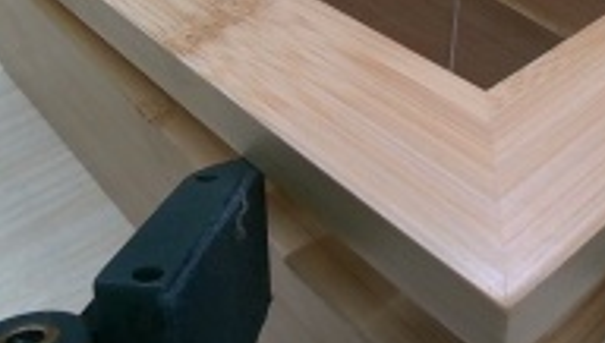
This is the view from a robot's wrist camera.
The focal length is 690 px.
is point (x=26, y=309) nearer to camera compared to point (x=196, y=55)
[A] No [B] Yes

[A]

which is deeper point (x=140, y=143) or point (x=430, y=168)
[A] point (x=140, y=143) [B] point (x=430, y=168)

[A]

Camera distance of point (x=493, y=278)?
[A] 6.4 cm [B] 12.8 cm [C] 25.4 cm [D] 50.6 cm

[A]

